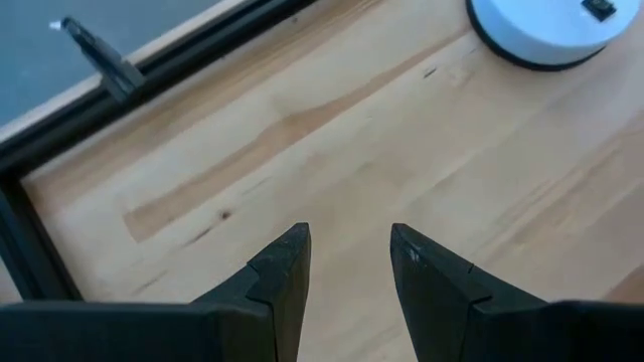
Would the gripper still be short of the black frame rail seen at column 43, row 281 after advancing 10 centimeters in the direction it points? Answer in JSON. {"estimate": false}
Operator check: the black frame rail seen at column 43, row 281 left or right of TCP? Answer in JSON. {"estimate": "left"}
